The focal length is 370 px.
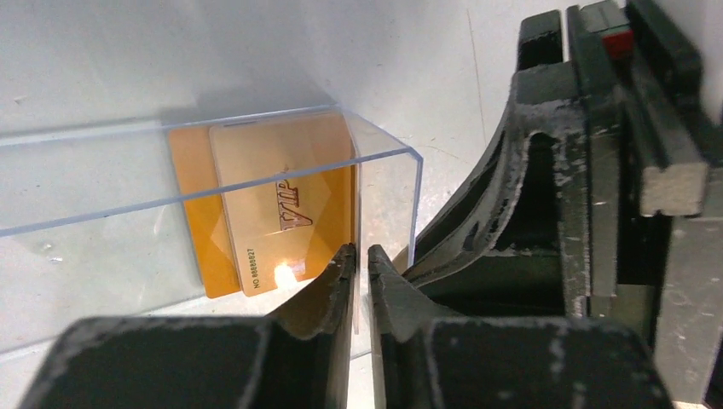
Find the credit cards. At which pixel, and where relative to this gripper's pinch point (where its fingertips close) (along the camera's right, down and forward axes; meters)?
[273,204], offset (-0.039, -0.019, 0.016)

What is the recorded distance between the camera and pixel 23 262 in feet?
0.460

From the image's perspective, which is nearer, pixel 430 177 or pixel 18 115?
pixel 18 115

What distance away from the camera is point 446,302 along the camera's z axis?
0.423ft

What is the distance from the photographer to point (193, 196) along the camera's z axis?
0.148 meters

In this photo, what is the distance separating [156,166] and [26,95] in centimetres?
4.3

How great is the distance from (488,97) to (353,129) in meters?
0.085

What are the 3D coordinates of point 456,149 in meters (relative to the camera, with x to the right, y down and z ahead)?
(0.053, -0.032, 0.210)

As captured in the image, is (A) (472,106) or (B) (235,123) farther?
(A) (472,106)

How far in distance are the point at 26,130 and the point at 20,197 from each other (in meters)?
0.026

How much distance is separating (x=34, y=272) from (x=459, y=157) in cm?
20.6

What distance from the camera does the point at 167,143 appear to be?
5.59 inches

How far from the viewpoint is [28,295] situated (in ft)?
0.482

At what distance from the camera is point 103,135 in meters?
0.132

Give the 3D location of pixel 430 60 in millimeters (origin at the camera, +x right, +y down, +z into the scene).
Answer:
(32, -70, 176)

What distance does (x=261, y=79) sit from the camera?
0.146 meters

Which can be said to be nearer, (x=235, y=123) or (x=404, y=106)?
(x=235, y=123)

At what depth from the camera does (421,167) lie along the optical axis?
201mm
